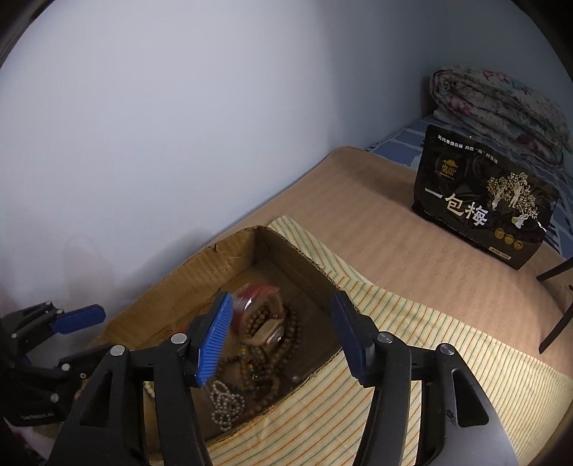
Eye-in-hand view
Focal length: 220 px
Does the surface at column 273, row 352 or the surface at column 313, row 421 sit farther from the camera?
The surface at column 273, row 352
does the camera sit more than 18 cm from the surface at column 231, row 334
Yes
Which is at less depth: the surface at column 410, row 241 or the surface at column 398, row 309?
The surface at column 398, row 309
